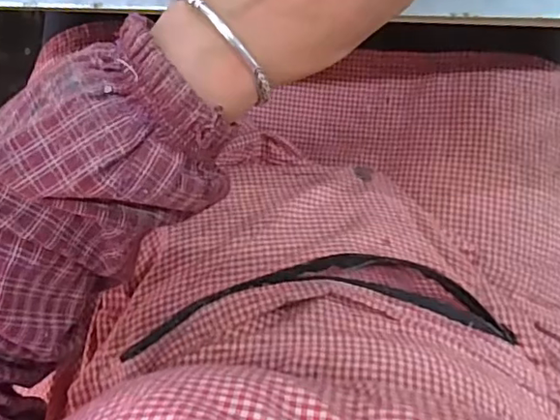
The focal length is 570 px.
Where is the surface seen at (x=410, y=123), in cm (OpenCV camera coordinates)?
(10.3, -7.4, 49.4)

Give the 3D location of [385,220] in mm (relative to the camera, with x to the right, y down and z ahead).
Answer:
(68, 3, 421)

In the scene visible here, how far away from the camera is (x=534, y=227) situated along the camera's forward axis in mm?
451

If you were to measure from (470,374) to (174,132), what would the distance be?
20.7 cm

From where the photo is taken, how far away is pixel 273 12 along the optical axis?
20.5 cm

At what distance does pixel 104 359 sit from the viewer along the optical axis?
0.346 metres

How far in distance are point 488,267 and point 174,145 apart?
0.281 meters

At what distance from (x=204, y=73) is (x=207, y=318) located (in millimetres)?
171

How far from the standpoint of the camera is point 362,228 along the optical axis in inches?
16.11

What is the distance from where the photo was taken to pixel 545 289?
0.441 meters

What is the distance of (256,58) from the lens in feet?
0.700

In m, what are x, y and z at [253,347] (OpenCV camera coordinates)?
(-0.016, 0.068, 0.314)

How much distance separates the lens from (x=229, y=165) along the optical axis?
441 mm

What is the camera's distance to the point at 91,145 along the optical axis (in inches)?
7.64

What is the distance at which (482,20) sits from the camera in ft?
1.140

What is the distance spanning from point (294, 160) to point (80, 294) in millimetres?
262
